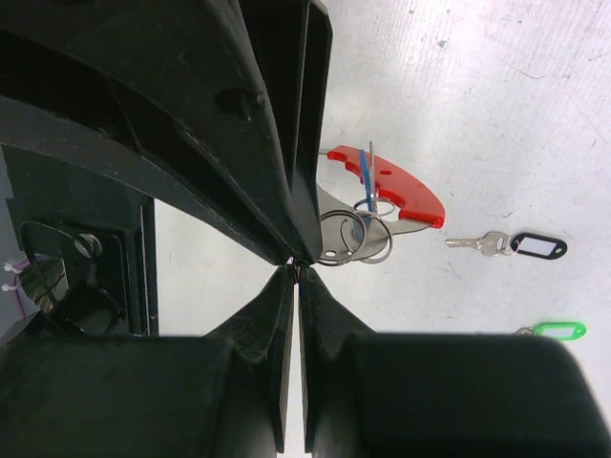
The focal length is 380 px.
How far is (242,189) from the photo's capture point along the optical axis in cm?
9.4

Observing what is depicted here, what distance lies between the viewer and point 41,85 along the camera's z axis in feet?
0.194

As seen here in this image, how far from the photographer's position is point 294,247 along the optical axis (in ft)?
0.401

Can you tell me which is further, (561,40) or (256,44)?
(561,40)

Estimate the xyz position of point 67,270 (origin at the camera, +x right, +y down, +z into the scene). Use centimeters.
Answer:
(-26.1, 4.7, 41.1)

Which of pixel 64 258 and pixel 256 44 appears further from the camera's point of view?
pixel 64 258

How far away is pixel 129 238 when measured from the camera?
1.291ft

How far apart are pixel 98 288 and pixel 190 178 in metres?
0.385

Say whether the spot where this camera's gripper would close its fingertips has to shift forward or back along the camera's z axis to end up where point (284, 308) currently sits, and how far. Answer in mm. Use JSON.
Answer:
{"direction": "back", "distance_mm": 47}

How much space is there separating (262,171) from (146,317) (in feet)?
1.369

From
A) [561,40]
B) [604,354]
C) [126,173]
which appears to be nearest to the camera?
[126,173]

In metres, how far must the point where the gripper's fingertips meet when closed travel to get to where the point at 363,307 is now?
0.262

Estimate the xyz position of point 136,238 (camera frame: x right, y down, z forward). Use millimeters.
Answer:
(-175, 11, 394)

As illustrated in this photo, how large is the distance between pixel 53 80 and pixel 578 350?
48.2 centimetres

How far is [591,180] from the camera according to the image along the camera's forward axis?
30.3 cm

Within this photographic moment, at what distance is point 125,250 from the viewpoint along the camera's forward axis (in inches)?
15.57

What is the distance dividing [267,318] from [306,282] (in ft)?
0.106

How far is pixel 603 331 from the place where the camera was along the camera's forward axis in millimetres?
368

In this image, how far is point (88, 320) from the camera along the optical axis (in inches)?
14.86

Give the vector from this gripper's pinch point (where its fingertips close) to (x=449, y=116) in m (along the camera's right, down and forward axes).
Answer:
(0.118, -0.106, 0.145)

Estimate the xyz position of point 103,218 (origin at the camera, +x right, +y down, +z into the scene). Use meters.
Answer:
(-0.206, -0.009, 0.384)

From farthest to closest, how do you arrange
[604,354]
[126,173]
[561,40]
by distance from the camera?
1. [604,354]
2. [561,40]
3. [126,173]

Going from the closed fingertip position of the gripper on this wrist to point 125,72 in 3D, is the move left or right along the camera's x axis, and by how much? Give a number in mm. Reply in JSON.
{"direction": "left", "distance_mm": 23}

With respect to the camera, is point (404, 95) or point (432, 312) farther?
point (432, 312)

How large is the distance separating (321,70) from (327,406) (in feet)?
0.320

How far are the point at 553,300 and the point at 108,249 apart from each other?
448mm

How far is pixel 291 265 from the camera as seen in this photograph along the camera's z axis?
5.37 inches
